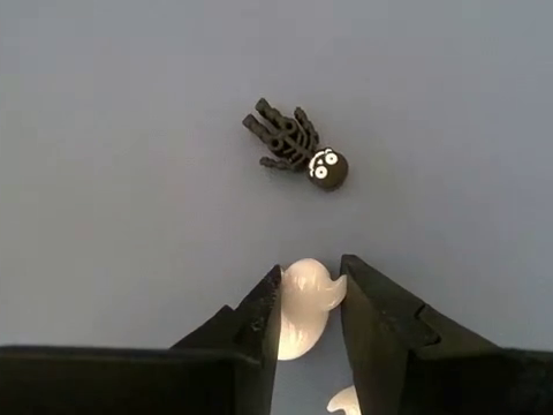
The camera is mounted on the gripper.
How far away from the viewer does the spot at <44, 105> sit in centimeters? 12.5
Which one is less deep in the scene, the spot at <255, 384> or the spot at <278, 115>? spot at <255, 384>
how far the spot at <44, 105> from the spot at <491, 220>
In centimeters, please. 14.9
